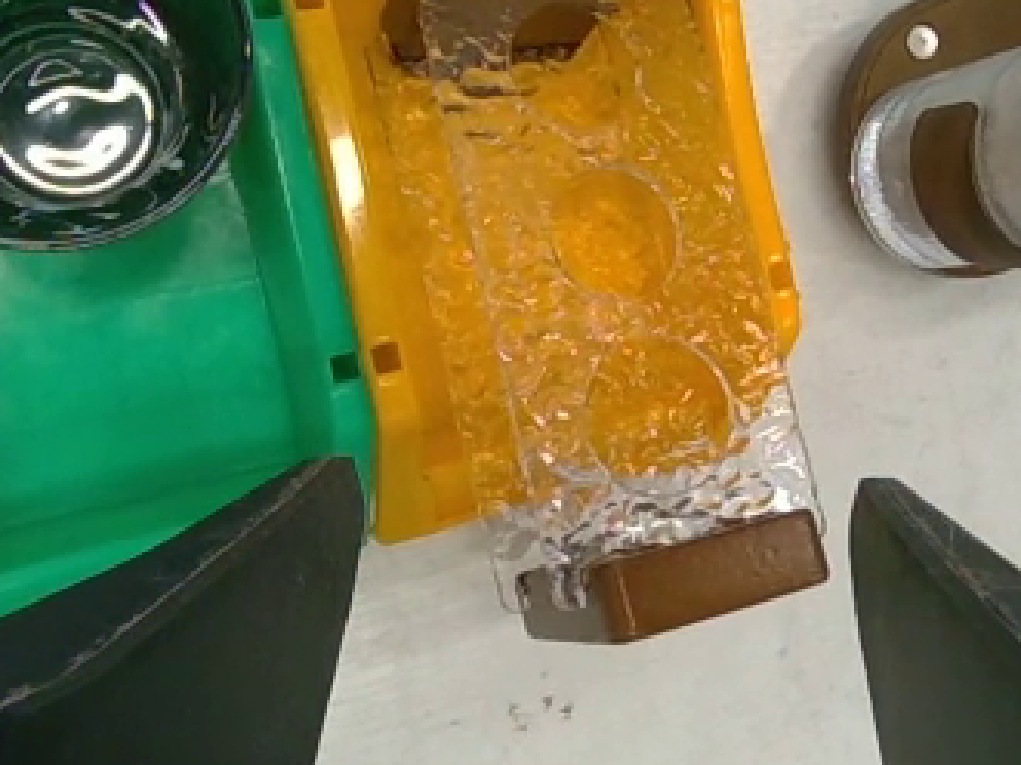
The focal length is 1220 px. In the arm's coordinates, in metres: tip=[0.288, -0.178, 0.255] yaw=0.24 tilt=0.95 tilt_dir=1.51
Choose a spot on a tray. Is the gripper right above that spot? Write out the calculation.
Tray: at (13, 421)
Spot straight below the gripper: (373, 424)
Error right in the image ≈ -0.086 m
Error up in the image ≈ -0.003 m
Image right, in the arm's axes = (cos(yaw), sin(yaw)) = (cos(0.24), sin(0.24)) = (0.971, 0.238)
Image up, in the arm's axes = (-sin(yaw), cos(yaw)) = (-0.238, 0.971)
Move = error right × image right + error up × image up = -0.086 × (0.971, 0.238) + (-0.003) × (-0.238, 0.971) = (-0.083, -0.023) m
Target = tip + move = (0.288, -0.178) + (-0.083, -0.023) = (0.205, -0.201) m
Distance to move = √((-0.083)² + (-0.023)²) = 0.086 m
Lined up (within 0.02 m)? 0.086 ≥ 0.02, so no
